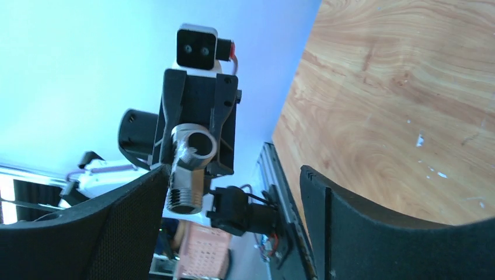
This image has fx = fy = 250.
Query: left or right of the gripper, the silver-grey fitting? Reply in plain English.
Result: Looks like left.
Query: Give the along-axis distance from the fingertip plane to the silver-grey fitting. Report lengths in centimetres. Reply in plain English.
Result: 0.7 cm.
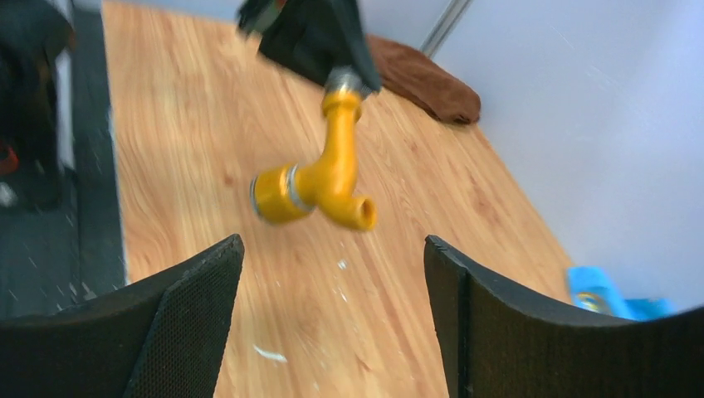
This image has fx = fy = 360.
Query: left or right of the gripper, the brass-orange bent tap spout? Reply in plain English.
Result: Looks like left.
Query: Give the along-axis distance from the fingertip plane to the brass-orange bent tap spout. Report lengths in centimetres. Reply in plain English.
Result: 6.0 cm.
